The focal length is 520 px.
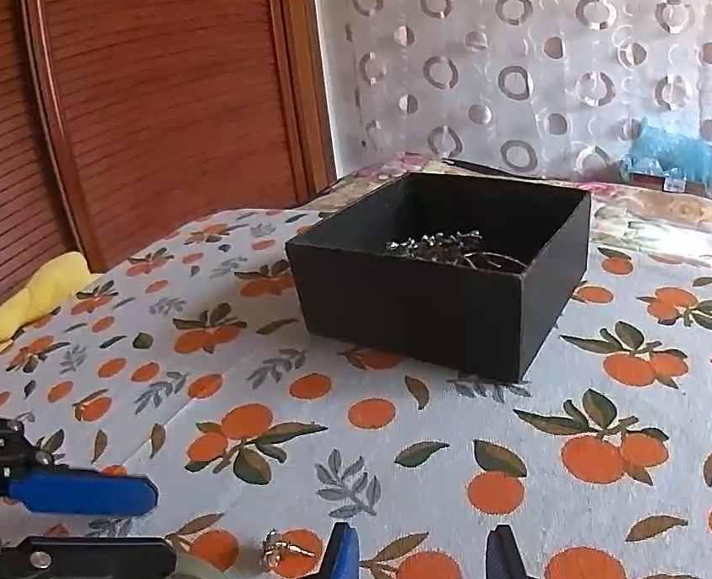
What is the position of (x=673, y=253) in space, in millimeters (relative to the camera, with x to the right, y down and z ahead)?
(659, -110, 959)

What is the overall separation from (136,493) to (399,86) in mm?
2257

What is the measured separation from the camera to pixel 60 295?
0.660m

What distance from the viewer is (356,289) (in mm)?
255

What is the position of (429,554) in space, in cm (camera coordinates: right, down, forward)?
(2.4, 8.8, 15.7)

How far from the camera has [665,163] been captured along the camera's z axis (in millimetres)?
1688

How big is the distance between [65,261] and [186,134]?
1.731 ft

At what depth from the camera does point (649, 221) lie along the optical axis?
111.2 cm

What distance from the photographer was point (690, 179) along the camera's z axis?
5.278 feet

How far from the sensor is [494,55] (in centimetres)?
192.7

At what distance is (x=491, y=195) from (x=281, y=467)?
210 mm

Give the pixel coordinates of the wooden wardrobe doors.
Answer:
[3, 55]

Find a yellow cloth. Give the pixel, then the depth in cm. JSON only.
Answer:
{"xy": [29, 304], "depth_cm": 63.4}

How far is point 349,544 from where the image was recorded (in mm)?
102

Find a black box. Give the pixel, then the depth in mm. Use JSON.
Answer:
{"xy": [417, 304], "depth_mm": 237}

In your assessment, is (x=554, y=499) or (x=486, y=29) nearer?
(x=554, y=499)

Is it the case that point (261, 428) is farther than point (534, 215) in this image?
No

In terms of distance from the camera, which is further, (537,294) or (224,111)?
(224,111)

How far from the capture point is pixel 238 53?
1.214 metres

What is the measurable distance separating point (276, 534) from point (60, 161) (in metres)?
0.926
